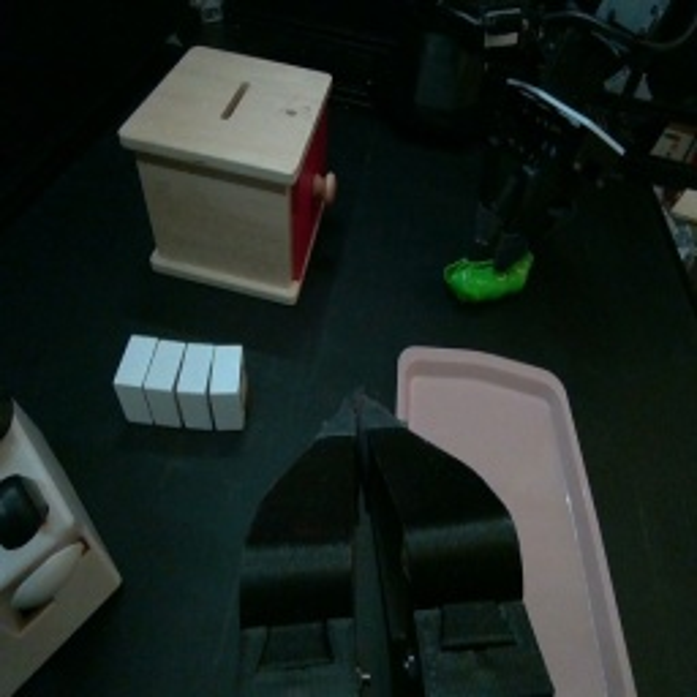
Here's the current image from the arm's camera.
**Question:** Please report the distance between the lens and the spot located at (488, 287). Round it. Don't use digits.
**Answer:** Sixteen inches.

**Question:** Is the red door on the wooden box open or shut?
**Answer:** The red door is shut.

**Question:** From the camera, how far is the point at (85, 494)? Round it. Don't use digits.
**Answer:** Twelve inches.

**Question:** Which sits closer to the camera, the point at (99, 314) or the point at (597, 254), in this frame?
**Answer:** The point at (99, 314).

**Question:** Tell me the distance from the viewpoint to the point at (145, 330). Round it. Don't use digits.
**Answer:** Fifteen inches.

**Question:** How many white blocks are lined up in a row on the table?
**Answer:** Four blocks

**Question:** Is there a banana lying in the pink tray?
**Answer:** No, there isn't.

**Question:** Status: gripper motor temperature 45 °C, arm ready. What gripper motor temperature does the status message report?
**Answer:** The gripper motor temperature is 45 °C.

